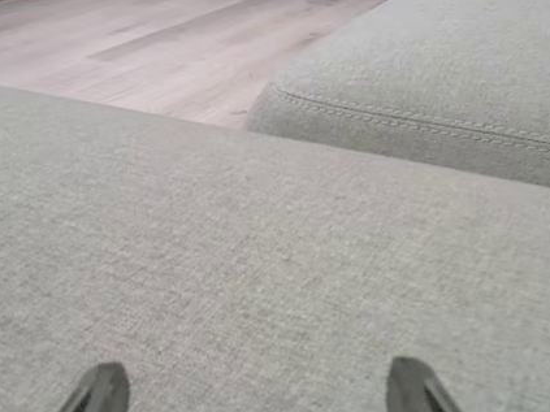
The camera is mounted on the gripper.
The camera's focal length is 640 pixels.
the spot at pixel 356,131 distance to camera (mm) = 447
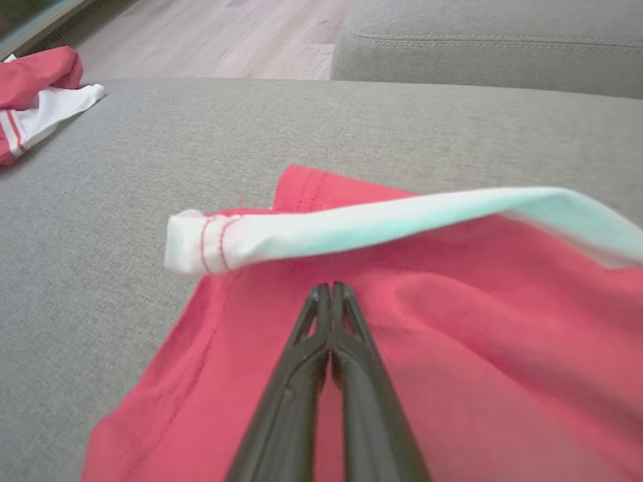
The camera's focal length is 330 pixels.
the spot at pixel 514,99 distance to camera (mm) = 231
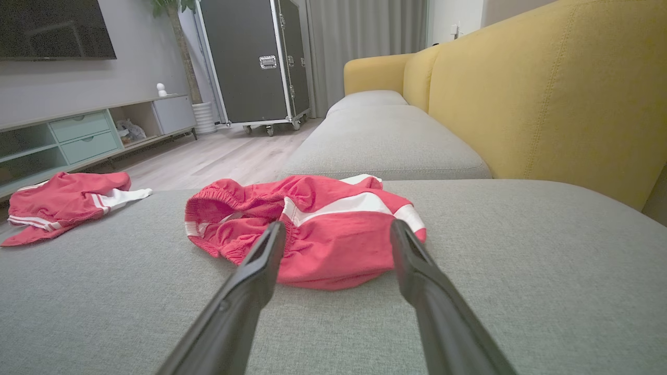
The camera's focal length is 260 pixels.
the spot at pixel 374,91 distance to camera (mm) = 2470
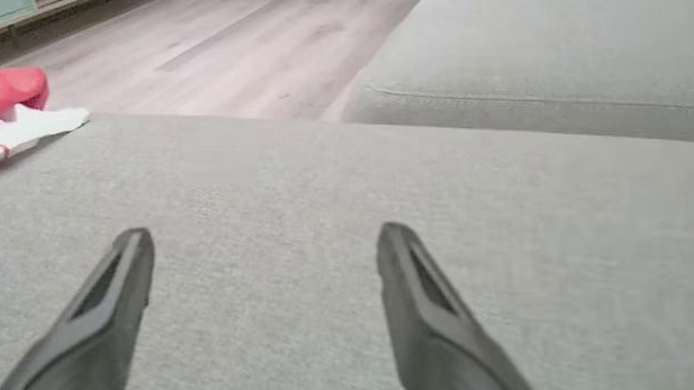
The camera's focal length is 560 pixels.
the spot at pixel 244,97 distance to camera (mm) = 1558
